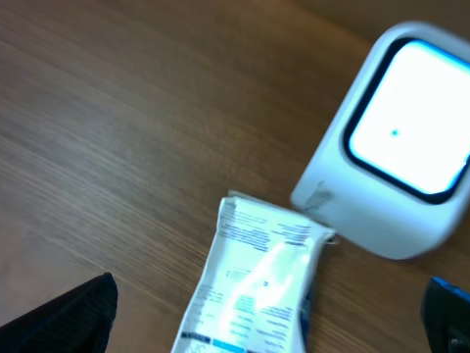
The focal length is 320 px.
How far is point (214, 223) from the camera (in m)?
0.229
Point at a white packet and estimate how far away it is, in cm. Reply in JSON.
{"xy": [243, 313], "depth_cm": 19.8}
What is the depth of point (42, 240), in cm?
21.4
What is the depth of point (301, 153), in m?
0.254
